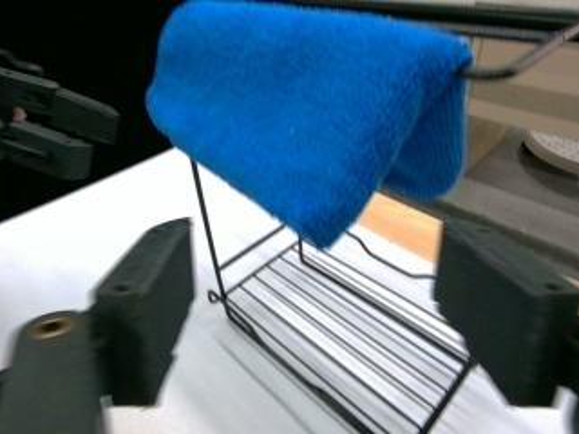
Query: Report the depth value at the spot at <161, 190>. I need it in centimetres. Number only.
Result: 57.1
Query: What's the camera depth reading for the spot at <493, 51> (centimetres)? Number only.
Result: 124.2
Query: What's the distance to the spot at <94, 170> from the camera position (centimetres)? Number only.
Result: 154.1
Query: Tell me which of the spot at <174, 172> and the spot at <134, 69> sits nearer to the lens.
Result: spot at <174, 172>
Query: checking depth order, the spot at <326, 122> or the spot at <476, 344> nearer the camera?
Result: spot at <476, 344>
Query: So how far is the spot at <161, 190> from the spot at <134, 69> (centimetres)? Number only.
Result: 109.0
